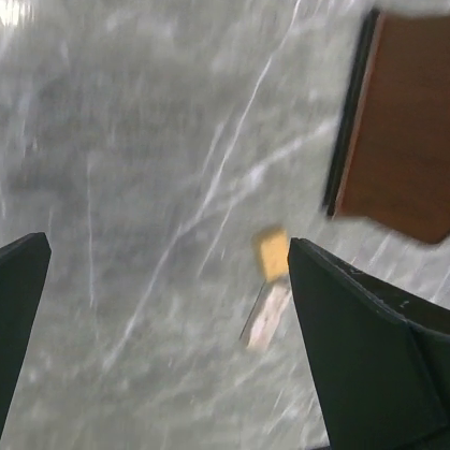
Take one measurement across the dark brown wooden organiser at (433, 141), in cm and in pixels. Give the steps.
Real size ≈ 13.2 cm
Edges: (426, 17), (426, 242)
Size in the image = 242 - 17 = 225 px
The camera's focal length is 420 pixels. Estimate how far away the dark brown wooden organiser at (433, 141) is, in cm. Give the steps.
Distance = focal length · real size / size in the image = 420 · 13.2 / 225 = 24.6 cm
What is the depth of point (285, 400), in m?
0.37
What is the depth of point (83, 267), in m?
0.26
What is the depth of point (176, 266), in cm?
28.3
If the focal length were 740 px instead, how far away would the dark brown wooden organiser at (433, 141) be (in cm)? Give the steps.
Distance = focal length · real size / size in the image = 740 · 13.2 / 225 = 43.4 cm
